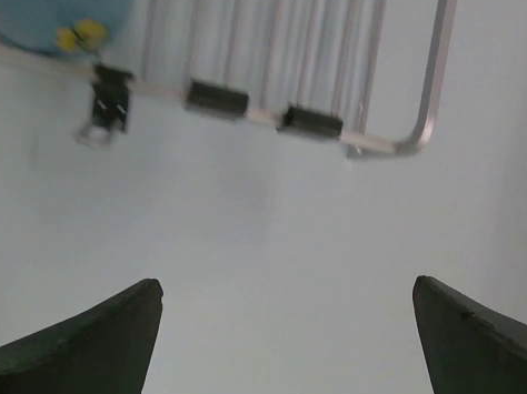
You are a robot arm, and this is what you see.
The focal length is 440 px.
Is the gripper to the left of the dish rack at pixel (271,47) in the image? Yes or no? no
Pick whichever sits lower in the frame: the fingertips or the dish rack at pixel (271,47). the fingertips
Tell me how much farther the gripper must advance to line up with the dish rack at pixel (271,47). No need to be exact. 0.21 m
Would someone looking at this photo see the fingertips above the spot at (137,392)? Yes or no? yes
